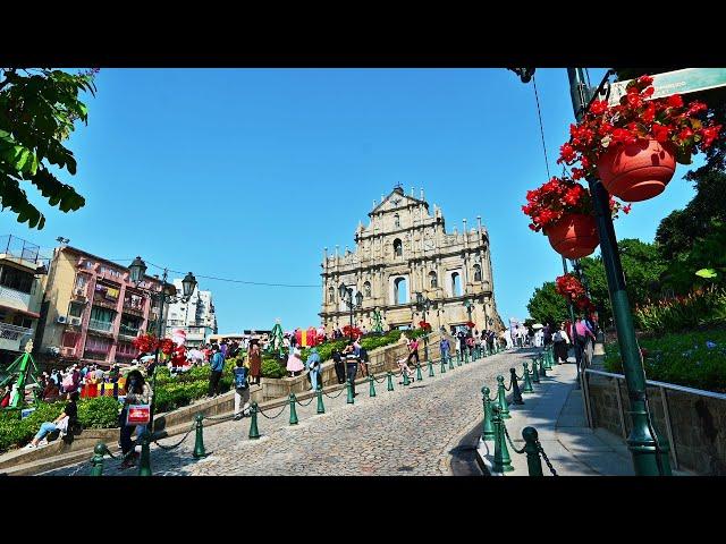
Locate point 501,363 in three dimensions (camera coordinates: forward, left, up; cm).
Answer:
(2122, -707, -465)

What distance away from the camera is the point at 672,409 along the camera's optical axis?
15.3 feet

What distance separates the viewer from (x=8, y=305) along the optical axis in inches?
1127

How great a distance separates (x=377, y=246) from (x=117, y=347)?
31511 mm

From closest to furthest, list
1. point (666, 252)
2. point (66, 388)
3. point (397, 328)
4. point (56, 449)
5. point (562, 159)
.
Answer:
point (562, 159) < point (56, 449) < point (66, 388) < point (666, 252) < point (397, 328)

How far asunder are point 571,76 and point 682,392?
3530 mm

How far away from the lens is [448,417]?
9.95m

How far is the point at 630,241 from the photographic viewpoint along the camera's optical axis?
38.8 meters

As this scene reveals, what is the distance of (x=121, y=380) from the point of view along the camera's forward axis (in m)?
20.0

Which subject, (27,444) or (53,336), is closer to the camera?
(27,444)

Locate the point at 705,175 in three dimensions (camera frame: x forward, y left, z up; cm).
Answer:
(2056, -1686, 478)

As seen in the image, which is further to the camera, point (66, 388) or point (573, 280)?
point (66, 388)

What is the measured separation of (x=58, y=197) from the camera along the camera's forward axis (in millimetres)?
3605

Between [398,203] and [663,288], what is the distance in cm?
4007

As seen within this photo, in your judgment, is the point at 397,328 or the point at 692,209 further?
the point at 397,328

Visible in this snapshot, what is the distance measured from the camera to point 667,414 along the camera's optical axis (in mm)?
4668

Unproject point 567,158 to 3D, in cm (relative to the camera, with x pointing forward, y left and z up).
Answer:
(317, -156, 87)

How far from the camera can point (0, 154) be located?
2799mm

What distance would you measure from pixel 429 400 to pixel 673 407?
8.29 m

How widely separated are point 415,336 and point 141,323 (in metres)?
30.1

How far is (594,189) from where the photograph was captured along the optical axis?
3.18 metres

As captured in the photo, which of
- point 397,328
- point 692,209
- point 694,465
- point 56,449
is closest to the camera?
point 694,465

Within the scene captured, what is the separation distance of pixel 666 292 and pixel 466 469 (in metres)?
17.3
